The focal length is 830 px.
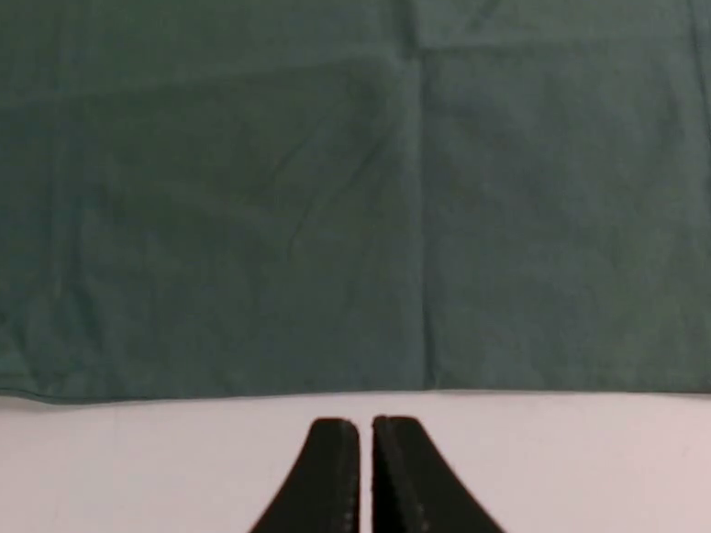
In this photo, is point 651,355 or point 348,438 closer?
point 348,438

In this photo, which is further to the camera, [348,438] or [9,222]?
[9,222]

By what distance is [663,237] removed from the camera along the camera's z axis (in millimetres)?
357

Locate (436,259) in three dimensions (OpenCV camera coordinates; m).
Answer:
(0.036, -0.003, 0.369)

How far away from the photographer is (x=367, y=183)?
15.06 inches

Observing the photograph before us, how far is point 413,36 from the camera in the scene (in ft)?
1.306

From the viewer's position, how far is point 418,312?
0.364 m

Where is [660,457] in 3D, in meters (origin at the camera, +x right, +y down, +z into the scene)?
(0.122, 0.076, 0.337)

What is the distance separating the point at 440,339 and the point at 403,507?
273mm

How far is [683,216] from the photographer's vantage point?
0.358 metres

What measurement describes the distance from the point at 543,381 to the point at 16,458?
0.237 meters

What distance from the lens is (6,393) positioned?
1.238 ft

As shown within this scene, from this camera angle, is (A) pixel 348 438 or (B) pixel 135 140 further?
(B) pixel 135 140

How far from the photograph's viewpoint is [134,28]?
0.423 m

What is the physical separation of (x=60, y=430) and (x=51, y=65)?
186mm

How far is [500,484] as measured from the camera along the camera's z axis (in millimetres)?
343

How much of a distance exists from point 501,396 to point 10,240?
244 mm

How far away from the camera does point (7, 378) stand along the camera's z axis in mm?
382

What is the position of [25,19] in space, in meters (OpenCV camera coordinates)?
(-0.173, -0.130, 0.434)

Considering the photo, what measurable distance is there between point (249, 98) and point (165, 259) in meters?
0.088

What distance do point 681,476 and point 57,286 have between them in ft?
0.940
